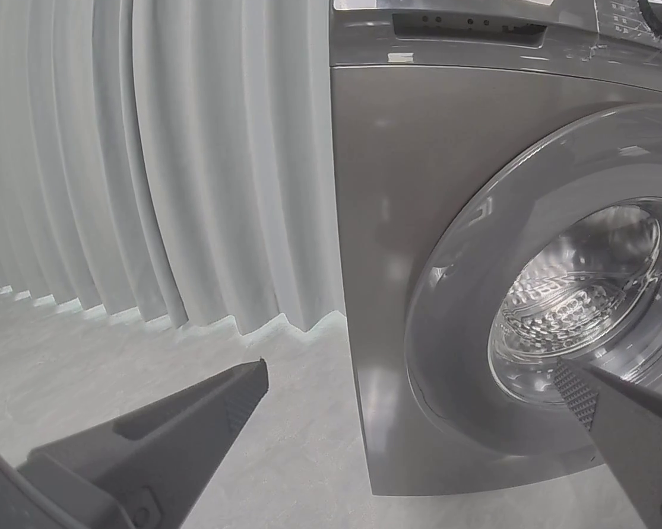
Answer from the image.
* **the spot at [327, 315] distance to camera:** 1.054 metres
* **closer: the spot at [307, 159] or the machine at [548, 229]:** the machine at [548, 229]
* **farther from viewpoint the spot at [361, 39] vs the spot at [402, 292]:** the spot at [402, 292]
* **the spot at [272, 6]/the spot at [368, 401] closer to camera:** the spot at [368, 401]
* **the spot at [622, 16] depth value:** 0.123 metres
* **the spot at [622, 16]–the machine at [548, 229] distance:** 0.201 metres
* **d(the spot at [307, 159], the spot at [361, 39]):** 0.618 metres
